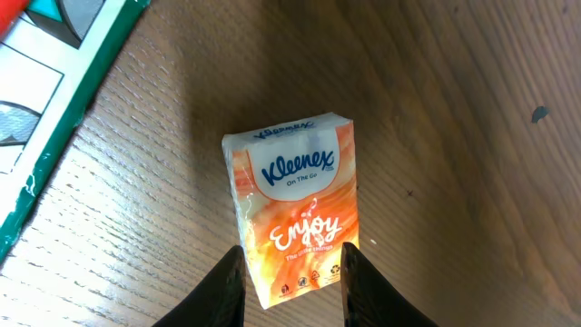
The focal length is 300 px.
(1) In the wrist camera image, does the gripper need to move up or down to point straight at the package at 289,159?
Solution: up
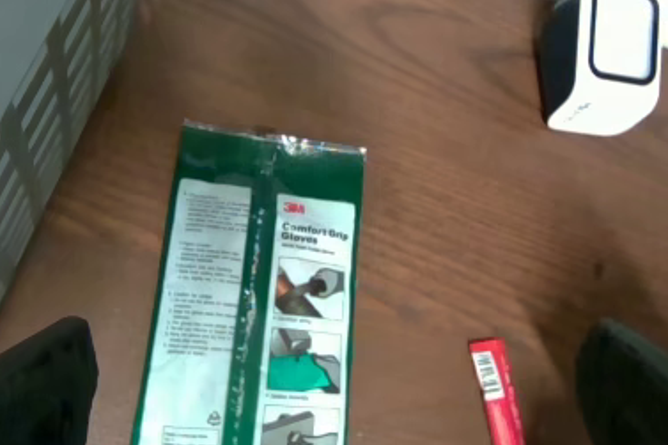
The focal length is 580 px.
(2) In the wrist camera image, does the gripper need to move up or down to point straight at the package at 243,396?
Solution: down
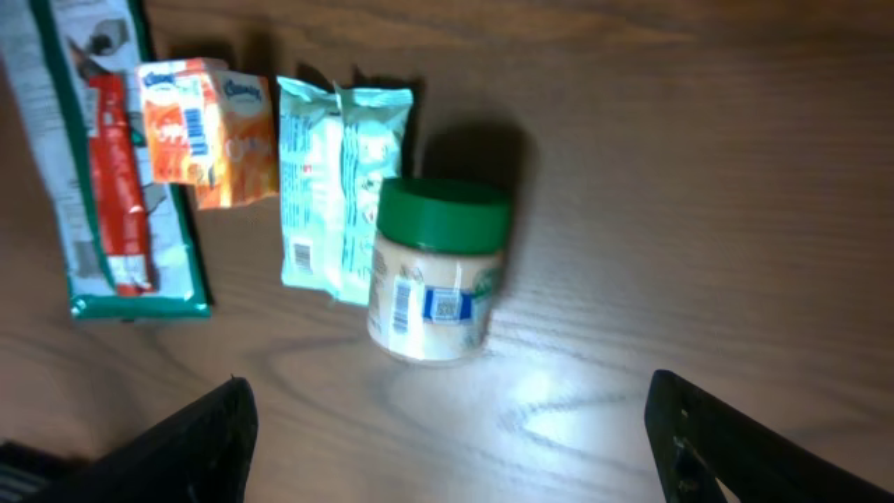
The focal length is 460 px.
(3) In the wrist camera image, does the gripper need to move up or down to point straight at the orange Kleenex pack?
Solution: up
